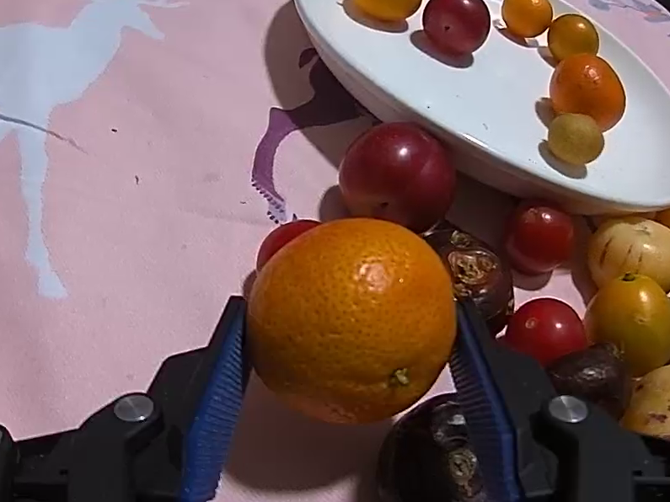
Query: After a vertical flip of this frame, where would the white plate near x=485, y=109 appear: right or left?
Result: right
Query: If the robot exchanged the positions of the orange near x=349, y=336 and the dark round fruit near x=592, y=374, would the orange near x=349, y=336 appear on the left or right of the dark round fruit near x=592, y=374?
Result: right
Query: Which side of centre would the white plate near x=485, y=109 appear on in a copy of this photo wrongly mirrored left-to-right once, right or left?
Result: left
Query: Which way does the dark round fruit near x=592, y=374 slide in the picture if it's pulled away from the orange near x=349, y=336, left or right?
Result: right
